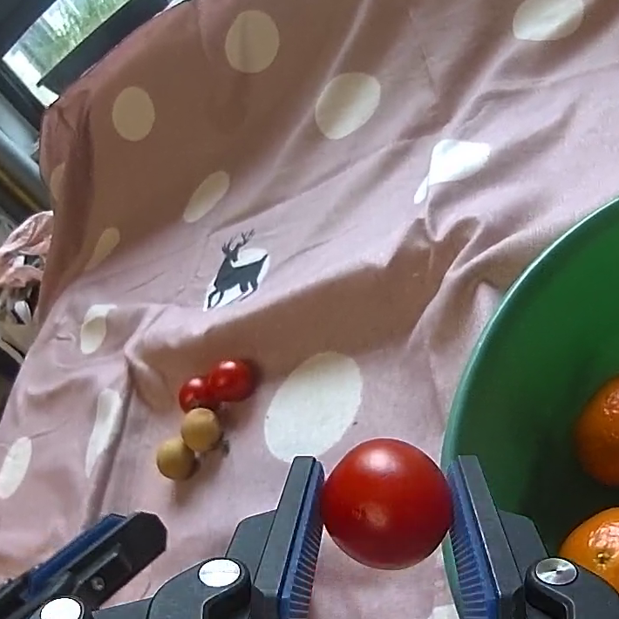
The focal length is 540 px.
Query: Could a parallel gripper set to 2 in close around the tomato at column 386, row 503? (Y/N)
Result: Y.
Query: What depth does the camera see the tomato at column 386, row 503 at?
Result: 106 mm.
